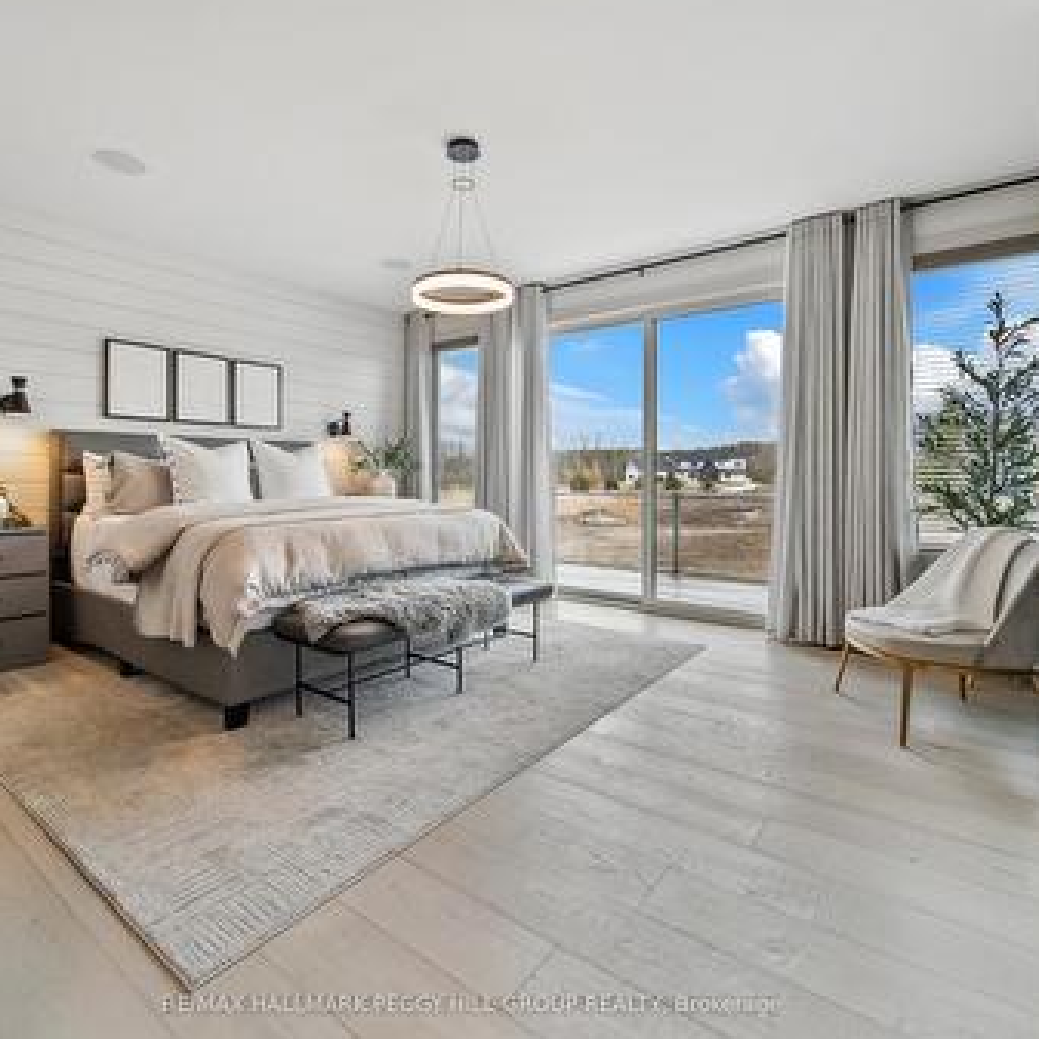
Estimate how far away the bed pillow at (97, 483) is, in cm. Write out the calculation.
Opposite edges: (97, 453), (97, 515)
True span ≈ 37.9 cm
Span in the image = 515 − 453 = 62 px
Focal length ≈ 640 px
Distance = focal length × true span ÷ span in the image = 640 × 37.9 ÷ 62 = 391.2 cm
